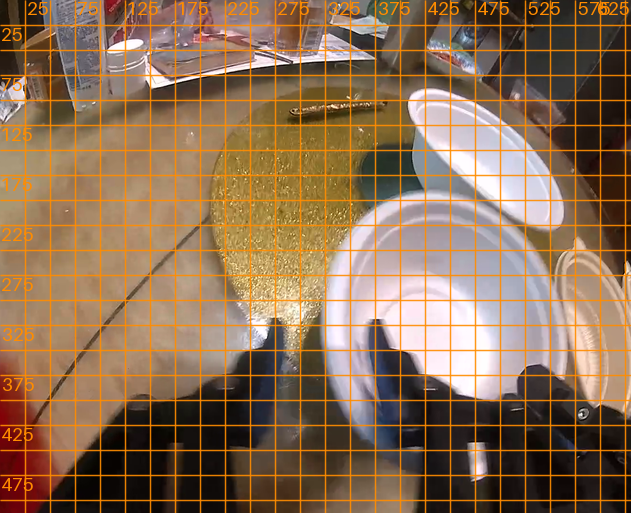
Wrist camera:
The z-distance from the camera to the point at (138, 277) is 15.8 centimeters.
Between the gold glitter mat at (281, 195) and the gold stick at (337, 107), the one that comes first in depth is the gold glitter mat.
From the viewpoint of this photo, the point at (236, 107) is 25.6 centimeters away.
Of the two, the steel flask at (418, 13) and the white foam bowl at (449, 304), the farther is the steel flask.
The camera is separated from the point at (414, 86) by 37.1 centimeters.
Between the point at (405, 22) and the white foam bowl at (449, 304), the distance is 37.5 centimeters.
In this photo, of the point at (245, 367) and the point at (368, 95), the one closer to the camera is the point at (245, 367).
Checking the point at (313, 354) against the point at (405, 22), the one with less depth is the point at (313, 354).
